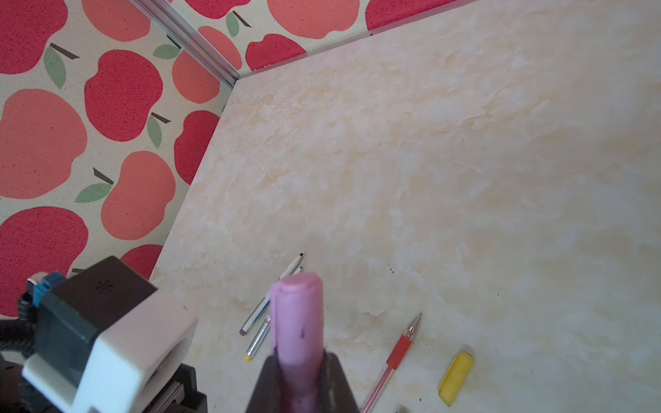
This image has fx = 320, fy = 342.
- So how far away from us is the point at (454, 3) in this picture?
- About 0.476 metres.
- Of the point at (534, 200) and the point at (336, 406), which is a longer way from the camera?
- The point at (534, 200).
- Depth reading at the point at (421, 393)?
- About 0.298 metres.
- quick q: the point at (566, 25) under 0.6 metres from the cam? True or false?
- True.
